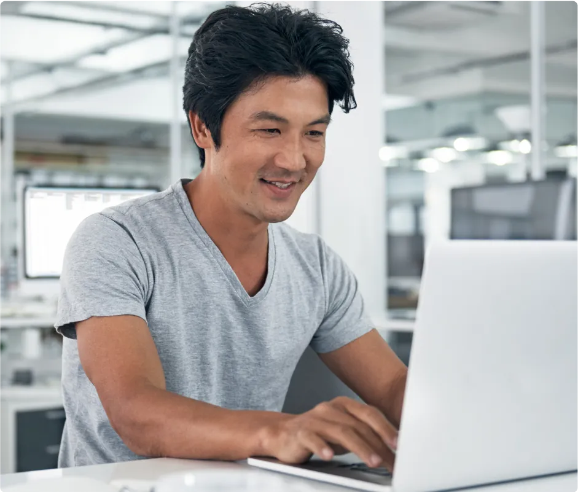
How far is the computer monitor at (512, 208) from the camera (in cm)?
244.5
